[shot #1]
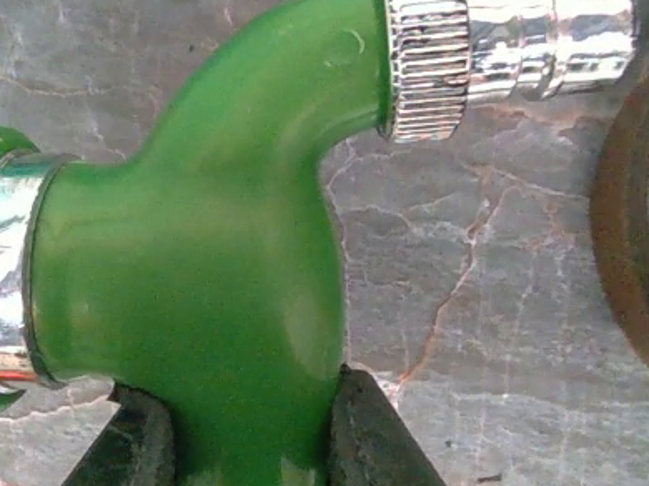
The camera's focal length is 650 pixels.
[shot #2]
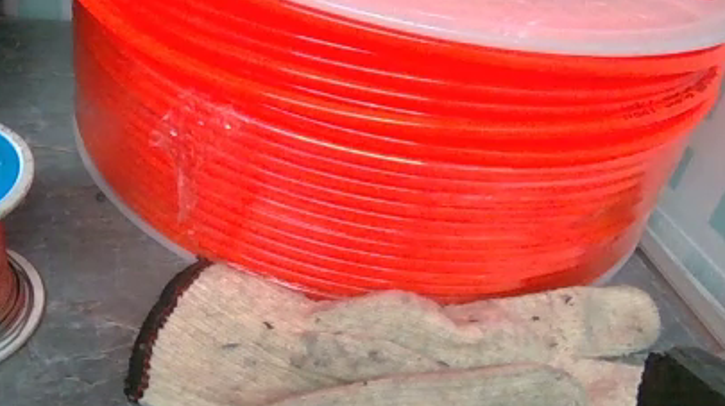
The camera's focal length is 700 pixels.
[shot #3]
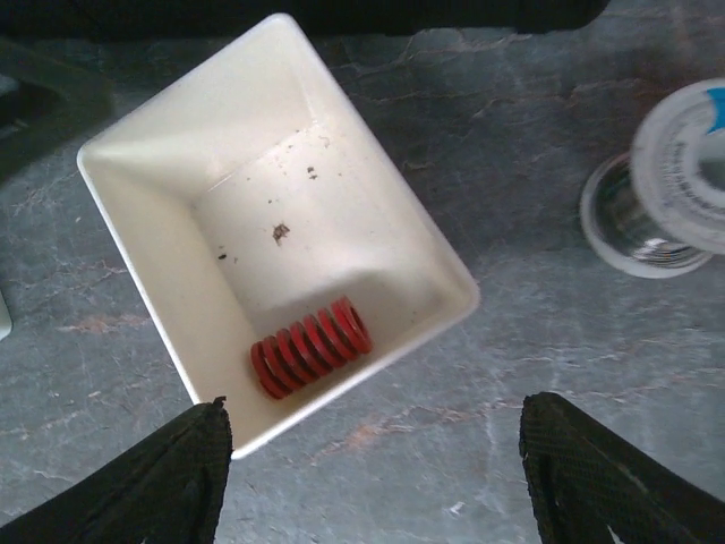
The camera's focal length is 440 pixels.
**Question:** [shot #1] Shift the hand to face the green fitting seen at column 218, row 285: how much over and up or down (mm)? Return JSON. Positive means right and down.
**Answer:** {"right_mm": -6, "down_mm": -30}

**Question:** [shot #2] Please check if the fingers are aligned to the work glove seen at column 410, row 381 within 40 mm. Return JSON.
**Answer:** {"result": false}

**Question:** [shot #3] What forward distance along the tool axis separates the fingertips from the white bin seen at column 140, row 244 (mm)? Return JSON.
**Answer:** {"result_mm": 96}

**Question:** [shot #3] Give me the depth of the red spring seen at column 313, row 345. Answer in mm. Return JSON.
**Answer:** {"result_mm": 202}

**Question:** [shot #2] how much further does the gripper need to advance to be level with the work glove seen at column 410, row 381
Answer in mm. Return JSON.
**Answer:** {"result_mm": 88}

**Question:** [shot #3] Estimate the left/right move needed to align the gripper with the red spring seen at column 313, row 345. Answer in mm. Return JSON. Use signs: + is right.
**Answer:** {"right_mm": -24}

